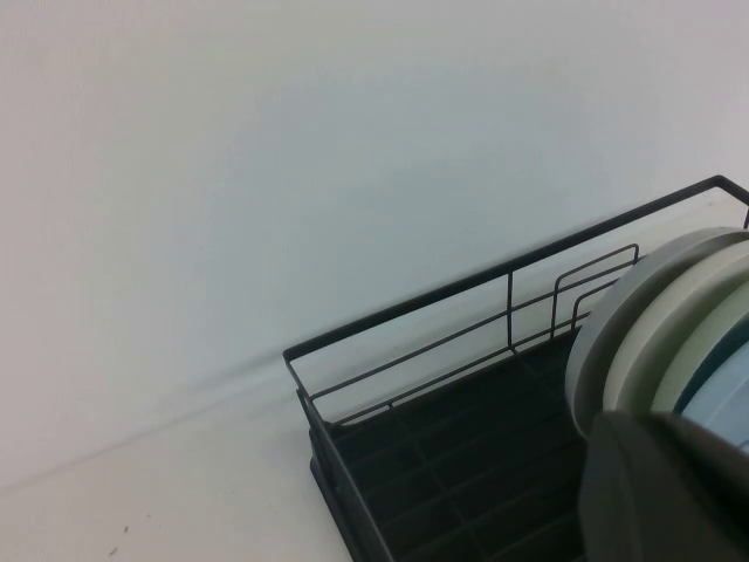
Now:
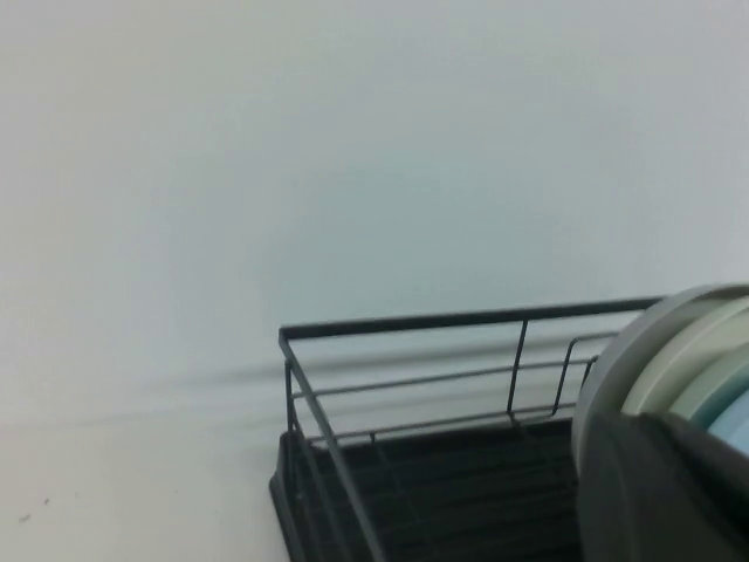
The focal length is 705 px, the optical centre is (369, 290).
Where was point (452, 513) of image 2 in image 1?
[473, 471]
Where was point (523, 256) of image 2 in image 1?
[501, 199]
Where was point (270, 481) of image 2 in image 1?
[310, 463]
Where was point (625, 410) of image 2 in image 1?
[609, 394]
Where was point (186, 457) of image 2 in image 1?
[231, 454]
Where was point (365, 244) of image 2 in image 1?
[345, 232]
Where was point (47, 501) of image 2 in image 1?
[125, 528]
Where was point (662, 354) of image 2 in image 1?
[637, 344]
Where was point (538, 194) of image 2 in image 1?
[505, 142]
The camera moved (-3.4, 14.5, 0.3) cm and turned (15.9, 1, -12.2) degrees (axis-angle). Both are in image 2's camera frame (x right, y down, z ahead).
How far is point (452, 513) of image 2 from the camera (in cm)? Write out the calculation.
Match in image 1: (473, 471)
Lens distortion: small
Corrected for the turn = (473, 471) rotated by (-15.9, -1, 12.2) degrees = (405, 720)
Shift in y = 720 − 513 = 207 px
Pixels from centre = 720 − 290 = 430 px
Depth = (focal length × move down − pixels from centre × move ahead) / shift = (705 × 14.5 − 430 × 0.3) / 207 = (10222.5 − 129) / 207 = 10093.5 / 207 = 48.8 cm
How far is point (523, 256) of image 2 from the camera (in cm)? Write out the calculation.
Match in image 1: (501, 199)
Lens distortion: small
Corrected for the turn = (501, 199) rotated by (-15.9, -1, 12.2) degrees = (485, 423)
Shift in y = 423 − 256 = 167 px
Pixels from centre = 423 − 290 = 133 px
Depth = (focal length × move down − pixels from centre × move ahead) / shift = (705 × 14.5 − 133 × 0.3) / 167 = (10222.5 − 39.9) / 167 = 10182.6 / 167 = 61.0 cm
